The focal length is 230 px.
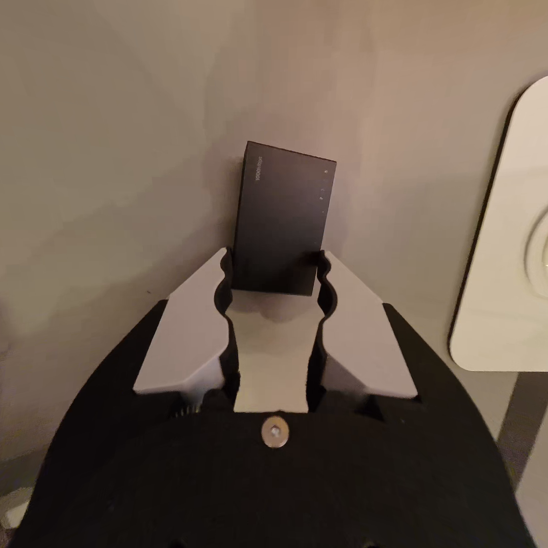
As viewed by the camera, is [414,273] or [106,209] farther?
[414,273]

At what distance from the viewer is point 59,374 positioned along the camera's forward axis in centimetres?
16.2

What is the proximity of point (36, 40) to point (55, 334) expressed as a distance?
17.0cm

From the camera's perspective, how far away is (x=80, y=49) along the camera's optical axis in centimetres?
12.6

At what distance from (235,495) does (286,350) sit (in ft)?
0.468

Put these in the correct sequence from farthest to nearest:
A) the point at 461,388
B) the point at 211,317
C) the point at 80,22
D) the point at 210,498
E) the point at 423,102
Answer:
the point at 423,102 > the point at 80,22 > the point at 211,317 > the point at 461,388 > the point at 210,498

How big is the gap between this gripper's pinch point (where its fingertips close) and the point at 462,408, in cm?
11.6

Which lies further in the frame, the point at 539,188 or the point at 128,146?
the point at 539,188

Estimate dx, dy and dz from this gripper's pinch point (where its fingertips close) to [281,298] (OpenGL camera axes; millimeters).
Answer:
(5, -33, -19)

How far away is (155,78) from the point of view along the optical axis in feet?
0.437

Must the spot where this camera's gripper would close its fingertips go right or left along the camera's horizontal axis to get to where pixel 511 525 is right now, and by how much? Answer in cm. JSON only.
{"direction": "right", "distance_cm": 4.2}

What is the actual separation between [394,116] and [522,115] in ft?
0.304

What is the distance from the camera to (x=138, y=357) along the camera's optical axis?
0.069 m

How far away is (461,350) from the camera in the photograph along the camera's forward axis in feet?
0.645

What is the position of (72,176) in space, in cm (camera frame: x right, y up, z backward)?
(-12.1, 5.9, -13.8)

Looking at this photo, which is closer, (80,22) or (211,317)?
(211,317)

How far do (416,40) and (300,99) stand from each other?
83 millimetres

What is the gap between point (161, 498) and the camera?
4.1 centimetres

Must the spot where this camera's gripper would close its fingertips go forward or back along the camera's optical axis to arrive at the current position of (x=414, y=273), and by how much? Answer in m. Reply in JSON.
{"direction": "forward", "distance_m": 0.028}

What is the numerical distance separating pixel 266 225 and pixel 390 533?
0.121 m

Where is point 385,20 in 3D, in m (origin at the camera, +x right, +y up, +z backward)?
(0.068, 0.156, -0.141)

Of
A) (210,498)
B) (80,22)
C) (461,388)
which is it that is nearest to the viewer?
(210,498)

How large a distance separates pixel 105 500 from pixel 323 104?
7.59 inches

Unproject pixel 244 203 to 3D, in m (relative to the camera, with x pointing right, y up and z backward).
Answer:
(-0.016, 0.039, -0.128)

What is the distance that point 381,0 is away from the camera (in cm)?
13.9

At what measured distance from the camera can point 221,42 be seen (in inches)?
5.25

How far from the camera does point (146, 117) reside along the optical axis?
0.137 m
